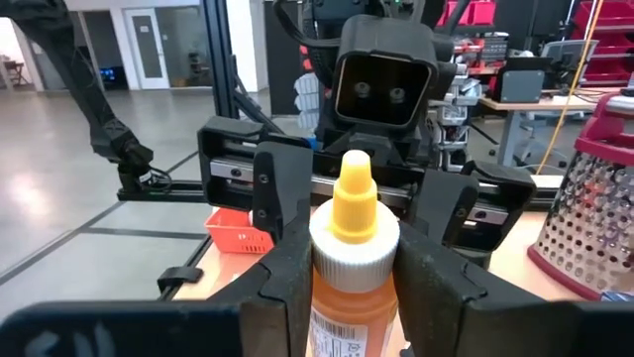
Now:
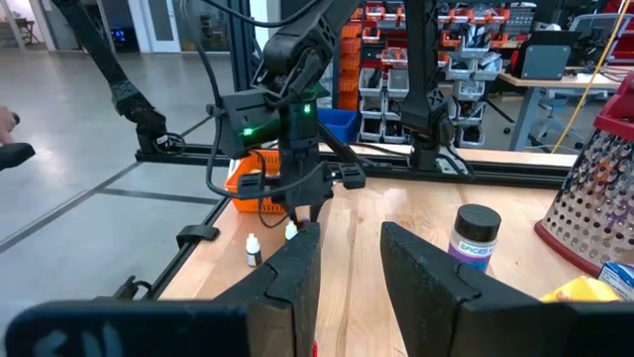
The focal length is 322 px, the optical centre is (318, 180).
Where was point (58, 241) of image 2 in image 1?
[38, 286]
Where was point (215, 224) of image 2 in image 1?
[198, 265]
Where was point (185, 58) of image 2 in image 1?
[174, 93]
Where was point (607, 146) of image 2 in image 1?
[590, 168]
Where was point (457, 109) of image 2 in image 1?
[442, 134]
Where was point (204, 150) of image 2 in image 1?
[190, 186]
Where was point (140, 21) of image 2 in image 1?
[129, 60]
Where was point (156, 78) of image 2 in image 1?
[144, 115]
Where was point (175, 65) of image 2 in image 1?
[164, 101]
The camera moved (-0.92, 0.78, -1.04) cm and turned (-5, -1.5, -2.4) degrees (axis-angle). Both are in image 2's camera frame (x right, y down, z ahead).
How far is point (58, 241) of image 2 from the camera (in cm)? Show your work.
Same point in image 1: (38, 286)
Lens distortion: small
Without the rotation = (38, 286) rotated by (5, 1.5, 2.4) degrees = (55, 243)
Shift in x = 55 - 58 = -3 px, too small to triangulate
Depth by eye: about 182.0 cm
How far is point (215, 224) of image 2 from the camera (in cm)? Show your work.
Same point in image 1: (198, 265)
Lens distortion: small
Without the rotation = (198, 265) rotated by (5, 1.5, 2.4) degrees = (207, 230)
Shift in x = 207 - 215 = -8 px, too small to triangulate
Depth by eye: about 52.7 cm
